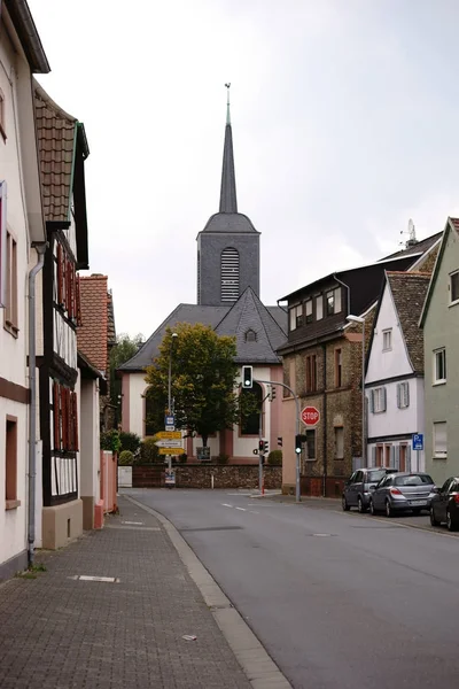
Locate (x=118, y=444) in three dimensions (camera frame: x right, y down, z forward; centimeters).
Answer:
(-369, 335, 3869)

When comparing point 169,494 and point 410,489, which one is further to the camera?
point 169,494

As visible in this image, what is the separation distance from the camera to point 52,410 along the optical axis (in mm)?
20859

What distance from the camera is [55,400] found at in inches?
832

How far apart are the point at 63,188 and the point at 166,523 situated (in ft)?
51.8

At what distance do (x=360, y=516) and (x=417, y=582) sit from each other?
22414 millimetres

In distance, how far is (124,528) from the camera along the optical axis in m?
29.0

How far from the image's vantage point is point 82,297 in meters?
31.7

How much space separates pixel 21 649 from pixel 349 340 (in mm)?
47564

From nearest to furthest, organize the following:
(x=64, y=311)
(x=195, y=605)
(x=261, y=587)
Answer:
(x=195, y=605)
(x=261, y=587)
(x=64, y=311)

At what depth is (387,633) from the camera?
1098 centimetres

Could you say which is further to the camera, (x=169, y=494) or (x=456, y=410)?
(x=169, y=494)

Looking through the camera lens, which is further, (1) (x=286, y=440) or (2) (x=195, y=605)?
(1) (x=286, y=440)

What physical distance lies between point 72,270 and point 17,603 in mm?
12993

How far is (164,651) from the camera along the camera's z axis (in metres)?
9.73

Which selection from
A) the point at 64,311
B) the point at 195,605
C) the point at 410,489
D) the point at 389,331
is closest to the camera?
the point at 195,605

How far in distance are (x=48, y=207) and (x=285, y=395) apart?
49.5 metres

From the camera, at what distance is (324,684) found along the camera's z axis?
8500 mm

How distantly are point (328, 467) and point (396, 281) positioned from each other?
12.6 m

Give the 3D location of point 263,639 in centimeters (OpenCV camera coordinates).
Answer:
(32, 278, 1098)

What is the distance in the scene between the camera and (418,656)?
9617 millimetres

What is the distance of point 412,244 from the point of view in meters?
68.2

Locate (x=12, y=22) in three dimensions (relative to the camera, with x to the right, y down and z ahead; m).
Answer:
(-2.78, -4.12, 14.87)
